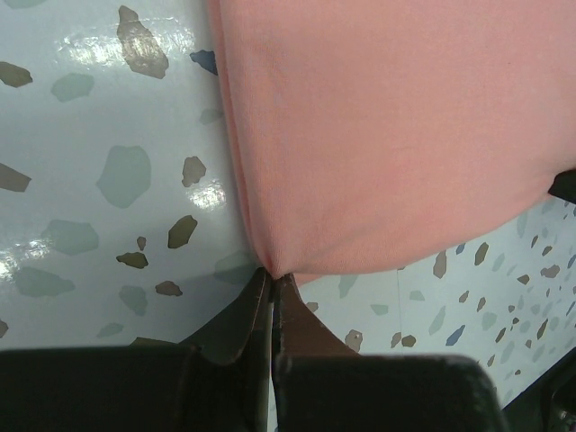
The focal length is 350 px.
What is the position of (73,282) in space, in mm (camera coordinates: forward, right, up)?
(116, -74, -21)

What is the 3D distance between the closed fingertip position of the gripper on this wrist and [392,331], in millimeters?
97

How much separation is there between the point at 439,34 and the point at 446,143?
4.9 centimetres

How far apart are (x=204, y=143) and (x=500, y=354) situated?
0.29 meters

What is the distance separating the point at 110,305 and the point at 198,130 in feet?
0.23

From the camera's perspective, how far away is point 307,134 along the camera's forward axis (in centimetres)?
13.5

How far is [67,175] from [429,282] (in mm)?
190

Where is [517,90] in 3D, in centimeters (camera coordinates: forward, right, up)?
(18.0, 11.6, 6.7)

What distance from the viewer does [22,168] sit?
0.10m

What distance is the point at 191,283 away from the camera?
0.448 feet

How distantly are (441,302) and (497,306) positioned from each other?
0.226ft

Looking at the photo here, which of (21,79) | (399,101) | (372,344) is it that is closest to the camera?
(21,79)

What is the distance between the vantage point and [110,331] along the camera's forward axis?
0.13 metres

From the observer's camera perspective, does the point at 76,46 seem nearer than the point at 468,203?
Yes

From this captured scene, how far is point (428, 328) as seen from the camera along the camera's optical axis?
223 millimetres

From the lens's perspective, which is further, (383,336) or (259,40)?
(383,336)

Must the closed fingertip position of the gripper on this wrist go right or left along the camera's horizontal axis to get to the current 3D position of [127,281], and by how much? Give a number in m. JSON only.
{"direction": "left", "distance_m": 0.051}

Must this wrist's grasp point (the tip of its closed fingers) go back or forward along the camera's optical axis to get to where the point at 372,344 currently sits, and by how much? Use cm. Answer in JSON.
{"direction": "forward", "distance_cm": 5.1}

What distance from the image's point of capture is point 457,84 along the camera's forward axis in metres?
0.16

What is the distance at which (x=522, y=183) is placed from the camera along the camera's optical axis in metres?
0.20

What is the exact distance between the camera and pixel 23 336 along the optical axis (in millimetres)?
113

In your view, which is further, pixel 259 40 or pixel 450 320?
pixel 450 320

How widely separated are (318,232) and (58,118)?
9.7 centimetres

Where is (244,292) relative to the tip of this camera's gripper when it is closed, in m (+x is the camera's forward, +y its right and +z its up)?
(-0.035, -0.008, 0.001)

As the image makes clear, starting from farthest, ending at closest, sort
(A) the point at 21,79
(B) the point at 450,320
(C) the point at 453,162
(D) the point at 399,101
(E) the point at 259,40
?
(B) the point at 450,320, (C) the point at 453,162, (D) the point at 399,101, (E) the point at 259,40, (A) the point at 21,79

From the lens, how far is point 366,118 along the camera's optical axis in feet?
0.48

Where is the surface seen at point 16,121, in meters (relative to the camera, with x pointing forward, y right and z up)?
(0.098, -0.078, 0.028)
